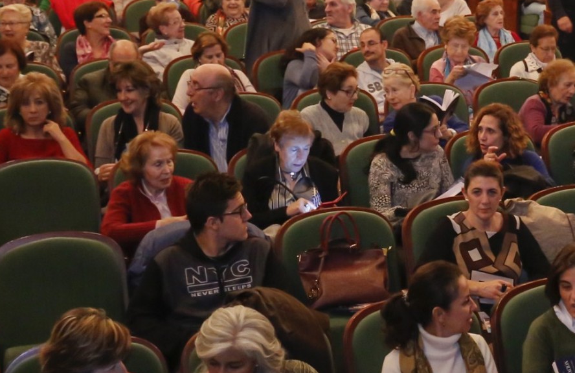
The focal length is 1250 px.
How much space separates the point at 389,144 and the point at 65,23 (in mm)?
3701

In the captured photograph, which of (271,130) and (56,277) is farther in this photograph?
(271,130)

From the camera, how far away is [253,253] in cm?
400

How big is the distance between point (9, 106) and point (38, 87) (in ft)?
0.49

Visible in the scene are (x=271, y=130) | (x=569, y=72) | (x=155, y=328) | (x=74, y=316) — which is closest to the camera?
(x=74, y=316)

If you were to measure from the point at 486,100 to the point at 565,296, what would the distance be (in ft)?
9.50

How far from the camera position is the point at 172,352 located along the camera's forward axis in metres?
3.85

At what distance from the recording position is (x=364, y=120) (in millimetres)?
5749

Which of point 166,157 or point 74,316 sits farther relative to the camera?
point 166,157

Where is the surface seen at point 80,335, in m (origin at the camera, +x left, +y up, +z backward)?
(0.50, -0.36, -3.03)

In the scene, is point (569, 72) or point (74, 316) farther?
point (569, 72)

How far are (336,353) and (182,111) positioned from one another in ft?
8.15

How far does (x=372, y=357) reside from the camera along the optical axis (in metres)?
3.58

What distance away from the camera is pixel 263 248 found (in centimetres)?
404

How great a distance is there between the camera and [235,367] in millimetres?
3094

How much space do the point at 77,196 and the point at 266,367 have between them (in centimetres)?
188

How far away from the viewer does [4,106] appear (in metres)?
5.95

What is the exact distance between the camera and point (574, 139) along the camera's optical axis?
5.47 metres

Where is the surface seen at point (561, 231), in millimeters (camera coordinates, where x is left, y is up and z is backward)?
(-980, -159, -4412)

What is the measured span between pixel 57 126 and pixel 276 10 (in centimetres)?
218

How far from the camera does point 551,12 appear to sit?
8.54 m

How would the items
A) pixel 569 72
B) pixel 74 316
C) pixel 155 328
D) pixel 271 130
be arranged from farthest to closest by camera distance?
1. pixel 569 72
2. pixel 271 130
3. pixel 155 328
4. pixel 74 316

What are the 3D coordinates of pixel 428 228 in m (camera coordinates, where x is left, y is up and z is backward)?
(-0.52, -0.15, -4.54)
